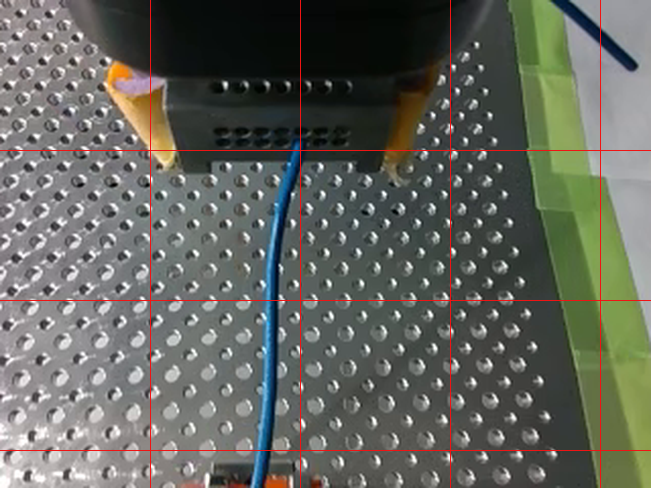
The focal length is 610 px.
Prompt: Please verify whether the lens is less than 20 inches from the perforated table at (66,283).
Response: Yes.

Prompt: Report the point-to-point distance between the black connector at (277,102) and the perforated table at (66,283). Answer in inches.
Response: About 11.3 inches.

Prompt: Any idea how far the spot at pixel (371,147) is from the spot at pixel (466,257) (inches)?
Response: About 11.1 inches.

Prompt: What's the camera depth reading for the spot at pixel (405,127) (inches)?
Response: About 4.9 inches.

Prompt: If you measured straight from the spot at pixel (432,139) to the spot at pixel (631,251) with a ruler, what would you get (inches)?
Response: About 5.7 inches.

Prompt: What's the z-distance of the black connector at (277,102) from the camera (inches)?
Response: About 4.1 inches.

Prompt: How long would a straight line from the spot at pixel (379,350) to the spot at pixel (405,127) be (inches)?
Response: About 9.9 inches.

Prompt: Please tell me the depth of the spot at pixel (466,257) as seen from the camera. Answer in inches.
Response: About 15.3 inches.

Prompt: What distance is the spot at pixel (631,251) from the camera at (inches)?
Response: About 15.9 inches.

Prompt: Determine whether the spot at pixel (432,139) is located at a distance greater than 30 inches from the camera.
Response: No.

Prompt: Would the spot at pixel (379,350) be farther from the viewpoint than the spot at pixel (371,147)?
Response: Yes.

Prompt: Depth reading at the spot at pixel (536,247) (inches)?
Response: About 15.6 inches.

